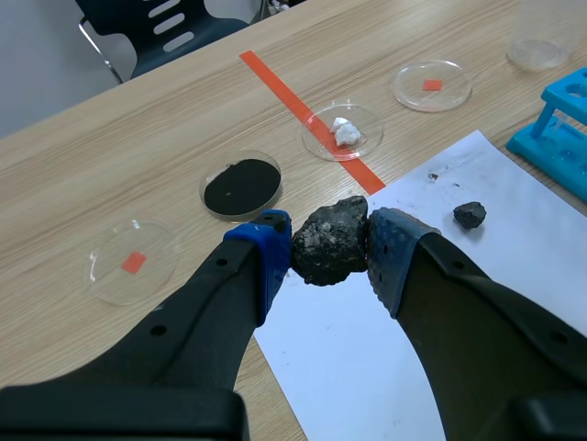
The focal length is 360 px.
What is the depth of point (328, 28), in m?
0.53
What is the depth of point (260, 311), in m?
0.12
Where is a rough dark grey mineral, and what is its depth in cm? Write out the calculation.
Location: (328, 247)
Edge pixels: (330, 206), (330, 284)
Size in pixels = 284 - 206 = 78 px
Actual size ≈ 2.9 cm
Distance = focal length * actual size / size in pixels = 360 * 2.9 / 78 = 13.4 cm
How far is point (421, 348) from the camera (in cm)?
10.8
